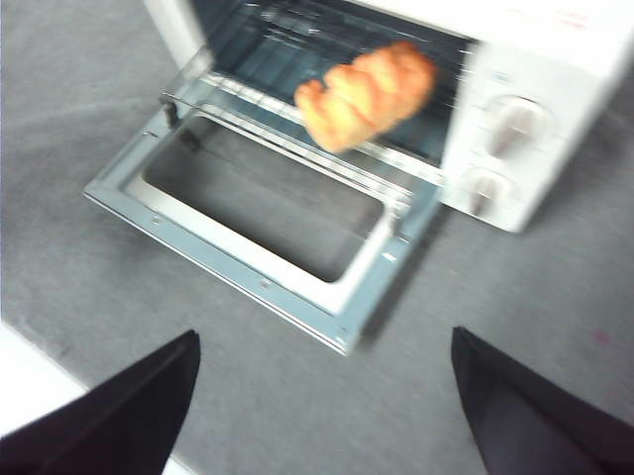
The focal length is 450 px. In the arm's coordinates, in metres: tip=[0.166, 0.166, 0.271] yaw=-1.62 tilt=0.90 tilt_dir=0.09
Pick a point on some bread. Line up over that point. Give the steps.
Bread: at (367, 91)
Going straight down, the gripper lands at: (380, 439)
Error right in the picture ≈ 0.010 m (measured in the arm's xy plane; from this camera angle, the point appears left of the landing spot)
Error up in the picture ≈ 0.228 m
Picture right, in the arm's axes = (cos(yaw), sin(yaw)) = (cos(-1.62), sin(-1.62)) = (-0.049, -0.999)
Picture up, in the arm's axes = (-sin(yaw), cos(yaw)) = (0.999, -0.049)
Move = error right * picture right + error up * picture up = 0.010 * (-0.049, -0.999) + 0.228 * (0.999, -0.049) = (0.227, -0.021) m
Goal = tip + move = (0.166, 0.166) + (0.227, -0.021) = (0.393, 0.145) m
Distance to move = sqrt(0.227^2 + (-0.021)^2) = 0.228 m
Lined up already (within 0.02 m)? 0.228 >= 0.02, so no
